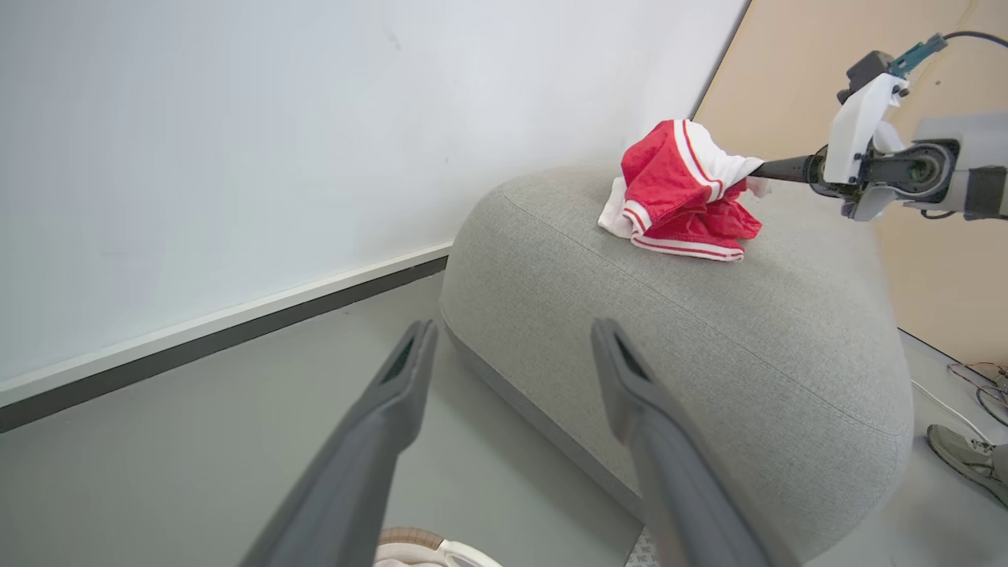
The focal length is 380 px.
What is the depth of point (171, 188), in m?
0.41
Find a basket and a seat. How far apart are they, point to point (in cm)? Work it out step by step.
Basket: pixel (409, 539), depth ≈ 31.5 cm
Seat: pixel (709, 339), depth ≈ 37.5 cm
Difference across the image ≈ 32.6 cm
Depth difference = 37.5 - 31.5 = 6.0 cm
Total distance = sqrt(difference across the image^2 + depth difference^2) = sqrt(32.6^2 + 6.0^2) = 33.1 cm
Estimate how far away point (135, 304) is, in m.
0.45
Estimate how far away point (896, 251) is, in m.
1.20
